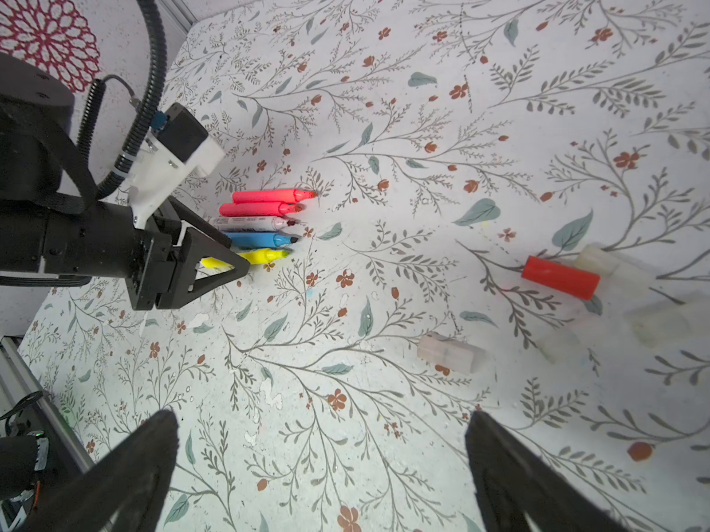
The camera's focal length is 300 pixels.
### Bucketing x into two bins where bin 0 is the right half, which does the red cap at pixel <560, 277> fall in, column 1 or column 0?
column 0

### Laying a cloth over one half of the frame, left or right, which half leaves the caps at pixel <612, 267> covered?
right

